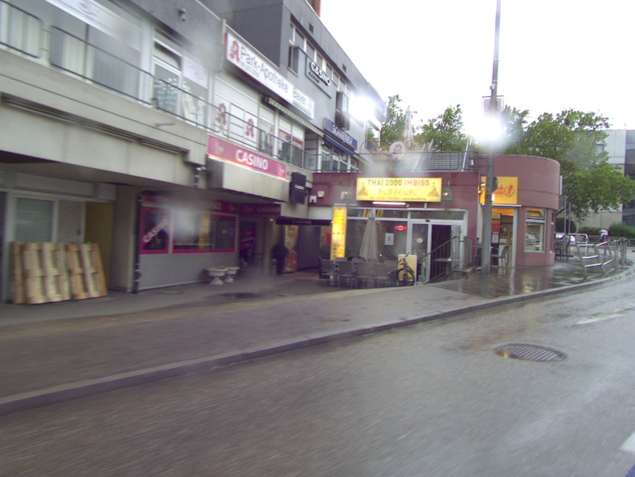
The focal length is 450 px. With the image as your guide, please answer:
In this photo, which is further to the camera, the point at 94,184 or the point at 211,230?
the point at 211,230

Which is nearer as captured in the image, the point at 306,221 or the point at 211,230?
the point at 211,230

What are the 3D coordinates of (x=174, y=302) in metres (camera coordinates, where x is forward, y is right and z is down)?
(10.45, -3.36, 1.45)

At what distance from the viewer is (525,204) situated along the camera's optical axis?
1583 cm

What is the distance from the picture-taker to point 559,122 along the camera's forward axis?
48695 mm

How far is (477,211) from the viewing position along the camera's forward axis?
1526 centimetres

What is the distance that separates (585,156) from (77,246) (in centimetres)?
4995

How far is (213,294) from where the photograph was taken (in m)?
12.1

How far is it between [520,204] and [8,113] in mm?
14647

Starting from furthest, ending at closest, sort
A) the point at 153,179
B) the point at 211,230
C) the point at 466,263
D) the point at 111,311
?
the point at 211,230
the point at 466,263
the point at 153,179
the point at 111,311

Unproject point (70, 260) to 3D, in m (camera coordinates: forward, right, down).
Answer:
(9.65, -5.39, 0.46)

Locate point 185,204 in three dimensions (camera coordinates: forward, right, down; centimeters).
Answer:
(1309, -389, -98)

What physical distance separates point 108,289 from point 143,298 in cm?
143

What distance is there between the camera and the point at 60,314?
8.14 metres

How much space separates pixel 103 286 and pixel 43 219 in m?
1.89

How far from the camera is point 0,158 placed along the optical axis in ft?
24.1

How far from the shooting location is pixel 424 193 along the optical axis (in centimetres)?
1572

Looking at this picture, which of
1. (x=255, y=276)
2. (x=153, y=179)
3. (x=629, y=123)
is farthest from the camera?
(x=629, y=123)

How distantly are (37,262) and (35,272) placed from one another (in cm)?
27

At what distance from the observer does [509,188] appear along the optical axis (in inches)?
621

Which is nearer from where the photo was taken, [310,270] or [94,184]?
[94,184]

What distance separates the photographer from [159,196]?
12.0 m

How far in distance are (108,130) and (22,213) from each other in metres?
2.72
